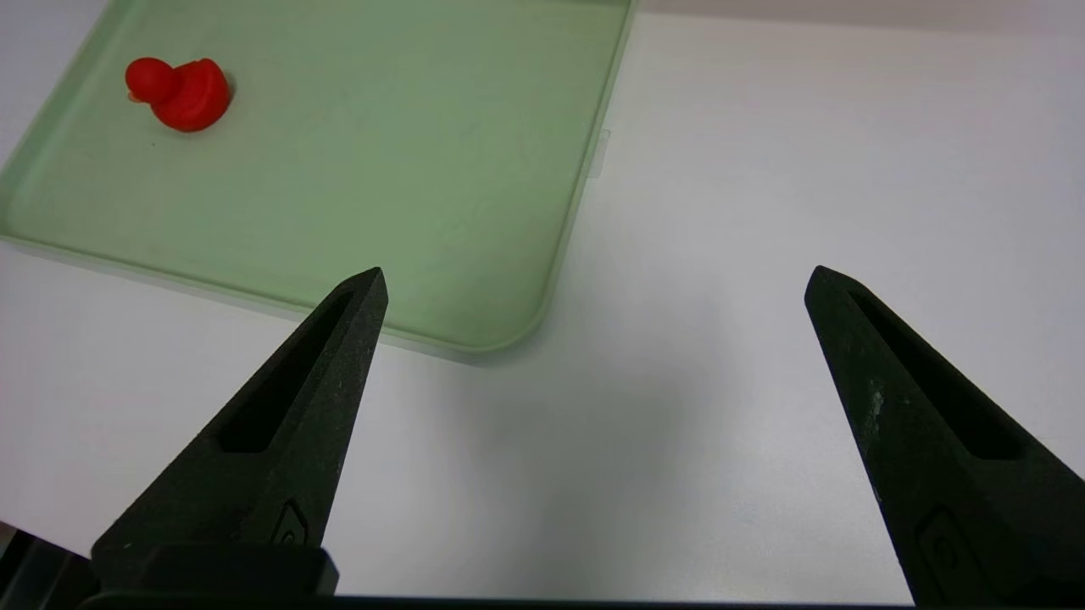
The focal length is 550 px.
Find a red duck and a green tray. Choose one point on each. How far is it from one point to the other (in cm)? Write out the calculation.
Red duck: pixel (186, 90), depth: about 33.5 cm
Green tray: pixel (393, 155), depth: about 31.5 cm
Difference in the image plane: about 14.1 cm
Depth difference = 33.5 - 31.5 = 2.0 cm
Distance = sqrt(difference in the image plane^2 + depth difference^2) = sqrt(14.1^2 + 2.0^2) = 14.2 cm
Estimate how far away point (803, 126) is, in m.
0.28
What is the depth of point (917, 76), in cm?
27.7
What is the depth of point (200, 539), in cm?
6.0
